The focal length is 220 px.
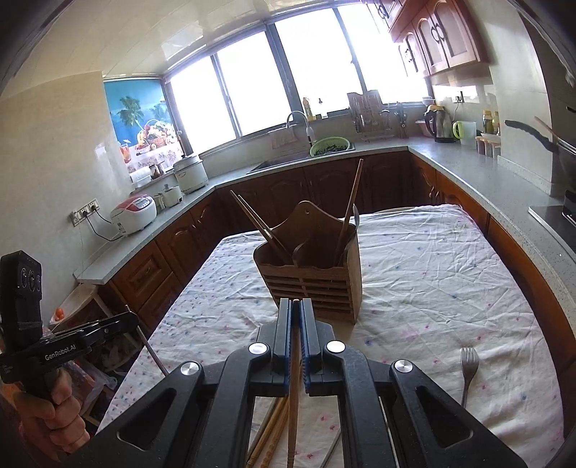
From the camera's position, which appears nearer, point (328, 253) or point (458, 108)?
point (328, 253)

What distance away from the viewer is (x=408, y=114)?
134.0 cm

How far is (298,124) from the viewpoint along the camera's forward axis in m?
1.715

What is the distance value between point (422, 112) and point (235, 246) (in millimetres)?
1770

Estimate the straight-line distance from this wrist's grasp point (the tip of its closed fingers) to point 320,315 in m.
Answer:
0.247

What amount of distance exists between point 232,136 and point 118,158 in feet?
3.980

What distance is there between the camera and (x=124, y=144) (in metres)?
1.395

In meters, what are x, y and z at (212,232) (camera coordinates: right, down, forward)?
(-0.594, -0.111, 1.570)

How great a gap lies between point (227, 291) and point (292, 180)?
1.125m

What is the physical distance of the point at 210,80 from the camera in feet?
5.734

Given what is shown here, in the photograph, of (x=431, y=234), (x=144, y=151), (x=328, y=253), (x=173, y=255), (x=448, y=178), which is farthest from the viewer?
(x=144, y=151)

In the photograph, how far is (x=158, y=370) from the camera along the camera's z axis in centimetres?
32.8

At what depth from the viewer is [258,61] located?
62.70 inches

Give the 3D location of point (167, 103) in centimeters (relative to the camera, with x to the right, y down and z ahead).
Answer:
(-143.5, -165.0, 185.2)

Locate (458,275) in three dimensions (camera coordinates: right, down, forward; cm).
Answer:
(31.2, 5.3, 33.1)

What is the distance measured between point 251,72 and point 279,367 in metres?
2.430

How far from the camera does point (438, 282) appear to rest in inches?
13.33

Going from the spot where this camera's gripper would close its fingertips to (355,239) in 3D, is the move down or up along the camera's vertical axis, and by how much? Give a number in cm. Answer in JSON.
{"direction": "up", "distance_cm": 4.7}

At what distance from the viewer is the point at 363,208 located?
4.761ft

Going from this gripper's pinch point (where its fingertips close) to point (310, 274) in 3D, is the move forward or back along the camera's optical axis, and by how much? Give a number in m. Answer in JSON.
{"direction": "forward", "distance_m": 0.180}

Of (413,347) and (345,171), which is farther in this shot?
(345,171)

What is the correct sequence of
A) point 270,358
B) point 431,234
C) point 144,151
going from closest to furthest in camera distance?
point 270,358 < point 431,234 < point 144,151

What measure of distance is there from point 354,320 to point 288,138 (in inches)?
72.01

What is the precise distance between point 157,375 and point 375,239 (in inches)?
22.39

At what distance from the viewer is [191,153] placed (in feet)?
7.333

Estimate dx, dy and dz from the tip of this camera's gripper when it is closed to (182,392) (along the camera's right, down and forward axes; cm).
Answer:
(-3.4, 0.7, -7.9)

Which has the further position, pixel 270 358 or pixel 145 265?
pixel 145 265
